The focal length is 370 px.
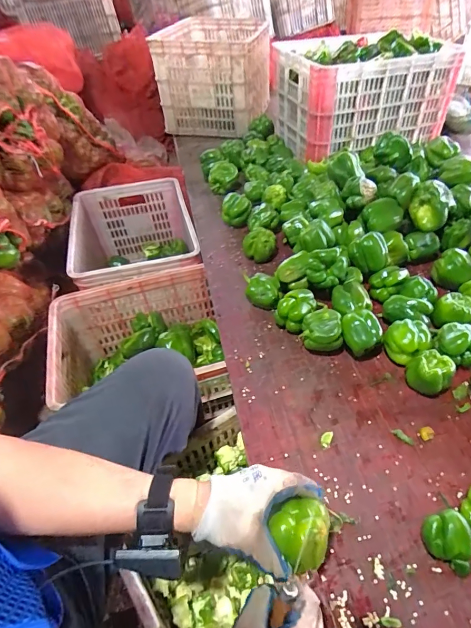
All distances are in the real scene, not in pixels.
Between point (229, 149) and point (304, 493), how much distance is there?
1081mm

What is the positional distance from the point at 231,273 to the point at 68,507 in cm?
60.8

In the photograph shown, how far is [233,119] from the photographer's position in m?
1.37

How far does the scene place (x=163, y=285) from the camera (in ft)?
3.35

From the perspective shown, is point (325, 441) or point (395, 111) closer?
point (325, 441)

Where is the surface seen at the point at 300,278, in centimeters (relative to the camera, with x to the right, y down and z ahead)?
(13.8, -6.8, 77.3)

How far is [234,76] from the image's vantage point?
4.179 ft

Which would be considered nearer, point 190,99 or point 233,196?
point 233,196

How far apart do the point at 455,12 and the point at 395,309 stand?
233.5 cm

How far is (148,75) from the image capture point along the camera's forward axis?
2.02m

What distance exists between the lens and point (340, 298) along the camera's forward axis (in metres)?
0.71

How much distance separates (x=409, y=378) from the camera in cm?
60.1

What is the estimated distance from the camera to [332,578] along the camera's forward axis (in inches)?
16.94

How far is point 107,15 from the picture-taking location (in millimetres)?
2244

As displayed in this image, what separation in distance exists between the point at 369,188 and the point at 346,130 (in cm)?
36.4

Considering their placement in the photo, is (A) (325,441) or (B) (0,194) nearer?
(A) (325,441)

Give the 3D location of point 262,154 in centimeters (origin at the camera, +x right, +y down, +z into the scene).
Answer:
(8.8, -47.1, 117.8)

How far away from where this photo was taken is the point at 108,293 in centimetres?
99.1

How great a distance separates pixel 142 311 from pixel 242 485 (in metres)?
0.74

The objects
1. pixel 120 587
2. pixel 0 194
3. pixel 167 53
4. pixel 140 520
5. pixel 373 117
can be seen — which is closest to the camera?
pixel 140 520

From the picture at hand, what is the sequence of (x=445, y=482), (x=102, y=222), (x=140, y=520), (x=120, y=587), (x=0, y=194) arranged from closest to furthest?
(x=140, y=520) < (x=445, y=482) < (x=120, y=587) < (x=0, y=194) < (x=102, y=222)

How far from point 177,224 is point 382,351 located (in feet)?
3.25

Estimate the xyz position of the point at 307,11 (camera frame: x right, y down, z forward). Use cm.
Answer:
(35.6, -140.3, 188.9)
